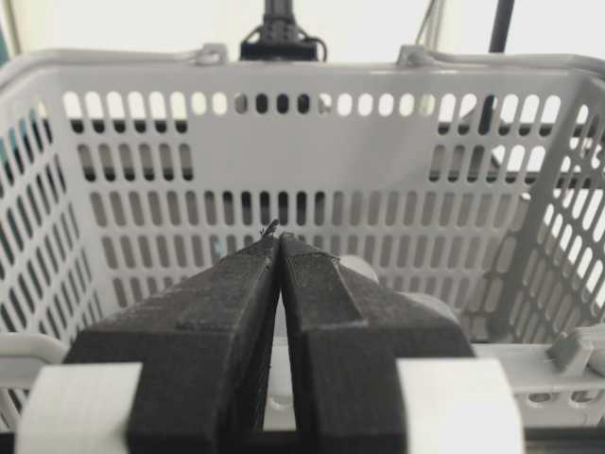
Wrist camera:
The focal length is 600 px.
The surface at (406,30) appears at a camera distance of 116.0 cm.
The distance between the lens and the surface at (162,80) is 40.5 cm.
The z-distance from the camera to the surface at (168,27) is 114.8 cm.
The distance from the camera to the surface at (196,71) is 40.1 cm.
The surface at (406,30) and the surface at (506,74) sit about 80.4 cm from each other.
The camera is separated from the surface at (371,36) by 116.4 cm.
